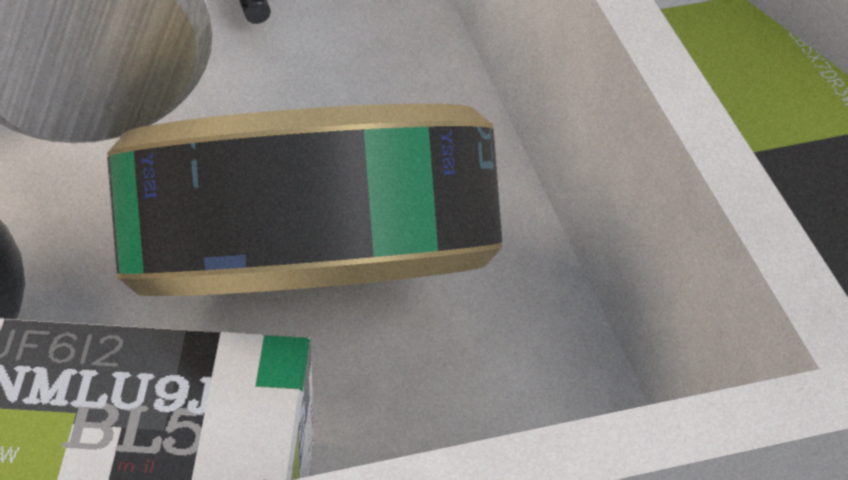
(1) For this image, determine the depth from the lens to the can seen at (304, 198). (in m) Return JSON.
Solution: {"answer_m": 0.272}
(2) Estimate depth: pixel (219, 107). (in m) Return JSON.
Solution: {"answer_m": 0.396}
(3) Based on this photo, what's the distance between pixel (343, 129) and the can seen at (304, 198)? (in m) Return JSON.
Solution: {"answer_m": 0.015}
